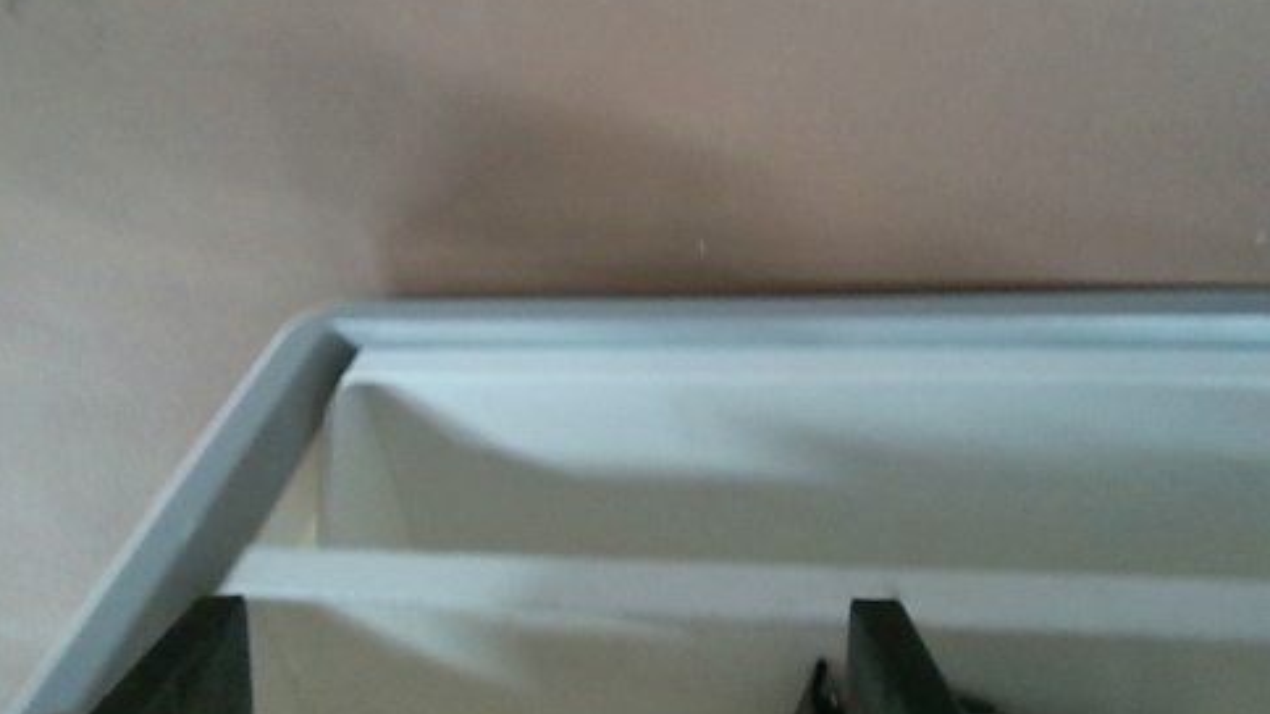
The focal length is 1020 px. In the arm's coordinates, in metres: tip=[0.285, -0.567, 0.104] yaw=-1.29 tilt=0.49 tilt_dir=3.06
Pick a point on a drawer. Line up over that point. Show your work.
Drawer: pixel (872, 497)
Going straight down, the gripper lands at: (642, 327)
Error right in the image ≈ 0.058 m
Error up in the image ≈ -0.041 m
Image right, in the arm's axes = (cos(yaw), sin(yaw)) = (cos(-1.29), sin(-1.29)) = (0.277, -0.961)
Image up, in the arm's axes = (-sin(yaw), cos(yaw)) = (0.961, 0.277)
Move = error right * image right + error up * image up = 0.058 * (0.277, -0.961) + (-0.041) * (0.961, 0.277) = (-0.023, -0.067) m
Target = tip + move = (0.285, -0.567) + (-0.023, -0.067) = (0.262, -0.634) m
Length of the move = sqrt((-0.023)^2 + (-0.067)^2) = 0.071 m
Lined up before moving (within 0.02 m)? 0.071 >= 0.02, so no
